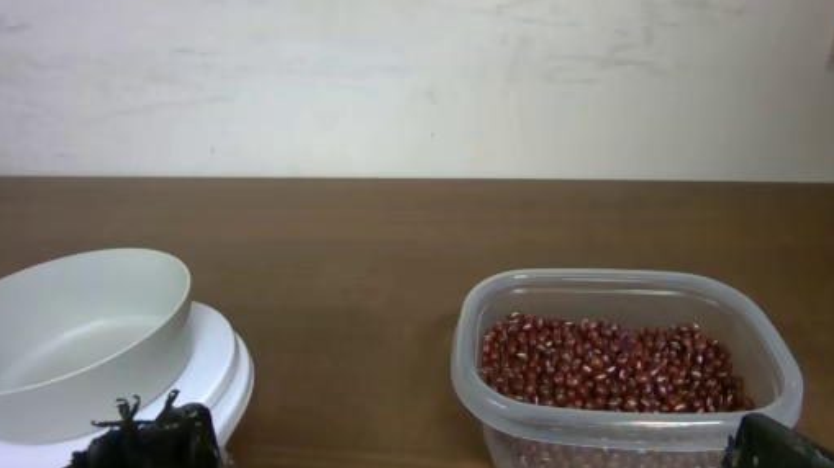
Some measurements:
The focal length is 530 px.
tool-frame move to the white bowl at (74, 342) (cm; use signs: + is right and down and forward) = [-24, 11, 18]
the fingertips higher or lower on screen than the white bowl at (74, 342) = lower
